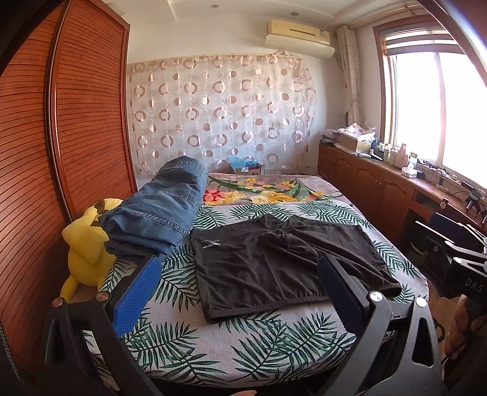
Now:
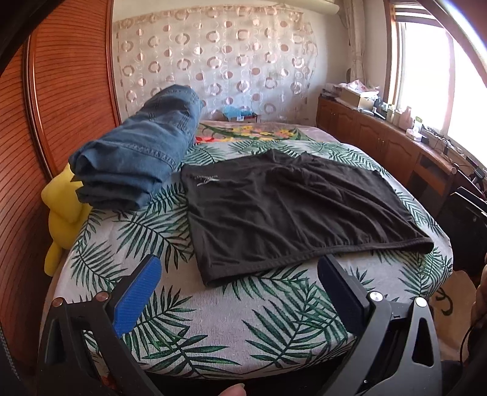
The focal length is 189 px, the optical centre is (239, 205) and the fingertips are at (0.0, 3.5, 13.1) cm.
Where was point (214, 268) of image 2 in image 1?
[213, 311]
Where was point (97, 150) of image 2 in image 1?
[124, 216]
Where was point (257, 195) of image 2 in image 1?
[249, 258]
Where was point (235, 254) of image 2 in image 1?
[229, 303]
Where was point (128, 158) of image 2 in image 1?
[150, 227]
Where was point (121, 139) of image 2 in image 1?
[143, 210]
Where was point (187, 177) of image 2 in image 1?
[195, 240]
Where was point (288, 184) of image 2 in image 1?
[274, 248]
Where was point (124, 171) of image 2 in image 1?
[147, 236]
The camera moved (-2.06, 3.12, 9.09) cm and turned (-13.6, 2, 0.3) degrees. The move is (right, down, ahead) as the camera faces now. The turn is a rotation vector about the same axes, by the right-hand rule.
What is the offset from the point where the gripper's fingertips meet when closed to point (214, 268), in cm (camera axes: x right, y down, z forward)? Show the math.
In image 1: (213, 311)
Lens distortion: too large to triangulate
Estimated depth ≈ 18.5 cm
Right of the camera ≈ -2.5 cm
Down from the camera ≈ 6.5 cm
Offset = (right, down, depth) − fingertips = (-2.5, 6.5, 18.5) − (0.0, 3.5, 13.1) = (-2.5, 3.0, 5.4) cm
Between the fingers? no
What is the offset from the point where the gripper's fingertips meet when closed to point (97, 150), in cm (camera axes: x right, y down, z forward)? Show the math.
In image 1: (124, 216)
Lens distortion: too large to triangulate
Estimated depth ≈ 21.1 cm
Right of the camera ≈ -20.9 cm
Down from the camera ≈ -8.1 cm
Offset = (right, down, depth) − fingertips = (-20.9, -8.1, 21.1) − (0.0, 3.5, 13.1) = (-20.9, -11.6, 8.0) cm
Between the fingers? no
